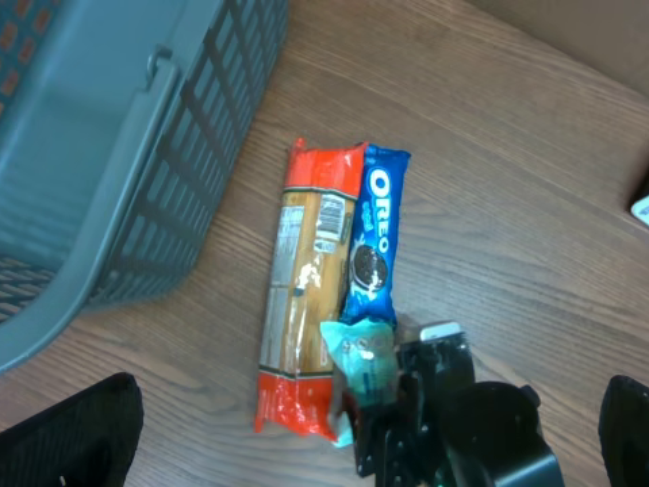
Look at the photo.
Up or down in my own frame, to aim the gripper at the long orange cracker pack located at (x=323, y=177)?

down

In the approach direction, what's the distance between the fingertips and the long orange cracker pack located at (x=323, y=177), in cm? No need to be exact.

35

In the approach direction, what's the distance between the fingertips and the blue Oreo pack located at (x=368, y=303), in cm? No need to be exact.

30

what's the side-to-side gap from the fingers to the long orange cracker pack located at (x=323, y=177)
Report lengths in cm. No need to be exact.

left 4

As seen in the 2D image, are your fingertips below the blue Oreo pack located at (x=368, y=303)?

yes

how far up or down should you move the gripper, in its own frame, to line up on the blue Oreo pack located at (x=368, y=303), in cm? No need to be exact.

down 17

